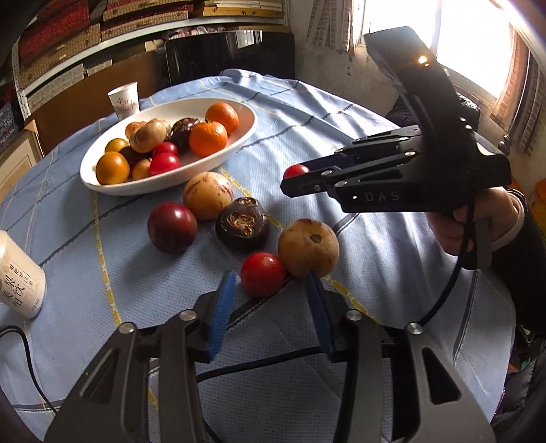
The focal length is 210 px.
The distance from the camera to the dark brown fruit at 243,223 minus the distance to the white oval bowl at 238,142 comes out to -4.4 centimeters.
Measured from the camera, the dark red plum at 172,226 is 13.8 centimeters away.
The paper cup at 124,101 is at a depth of 30.5 centimeters.
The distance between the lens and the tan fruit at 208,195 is 16.2 centimeters.
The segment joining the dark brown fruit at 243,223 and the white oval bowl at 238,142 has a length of 9.4 centimeters.
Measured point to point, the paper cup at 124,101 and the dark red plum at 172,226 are 39.2 centimeters apart.
